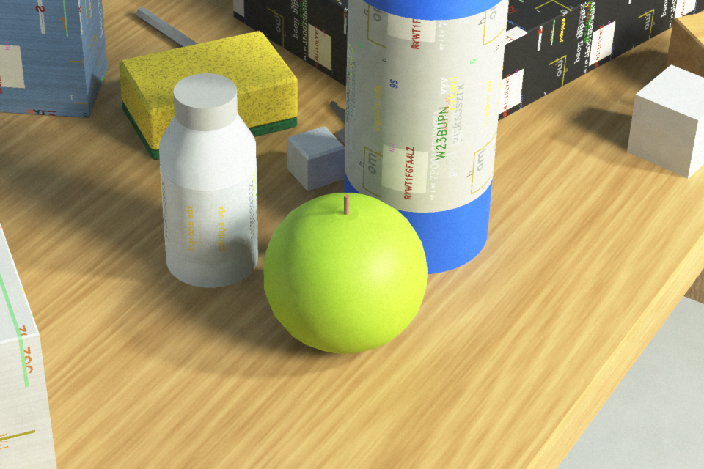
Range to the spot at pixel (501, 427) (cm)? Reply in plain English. The depth is 76.4 centimetres.
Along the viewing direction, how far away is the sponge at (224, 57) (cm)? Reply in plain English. The camera is 94.3 centimetres from the sponge at (224, 57).
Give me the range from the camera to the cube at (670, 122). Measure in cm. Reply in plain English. Close to 90.6 centimetres.
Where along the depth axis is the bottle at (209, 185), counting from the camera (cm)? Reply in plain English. 79.8 centimetres.
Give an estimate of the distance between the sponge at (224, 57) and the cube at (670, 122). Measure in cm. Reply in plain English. approx 25.1 centimetres
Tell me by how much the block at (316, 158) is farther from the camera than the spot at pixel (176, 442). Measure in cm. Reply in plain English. 13.7 centimetres farther.
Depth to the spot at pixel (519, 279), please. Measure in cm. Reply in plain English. About 84.7 centimetres.
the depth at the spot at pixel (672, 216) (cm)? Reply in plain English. 89.1 centimetres, roughly.
